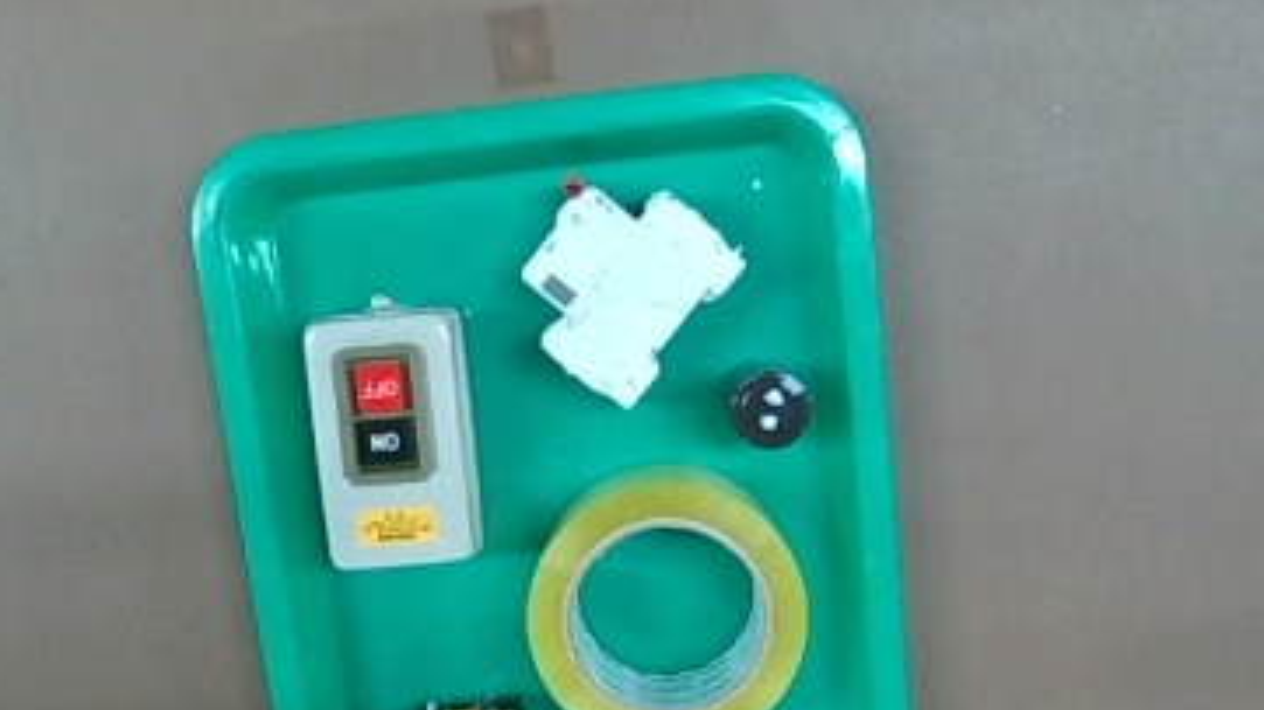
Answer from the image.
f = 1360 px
Physically speaking, which is wider, the white circuit breaker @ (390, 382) or the green tray @ (404, 208)?
The green tray.

The green tray @ (404, 208) stays put; if you carried the black capacitor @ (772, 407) there, would you move it right or left across the image?
Left.

Judging by the photo, is the black capacitor more to the left or more to the right than the white circuit breaker?
Right.

Up or down: where is the black capacitor in the image relative to the green tray @ (404, 208)?
Down.

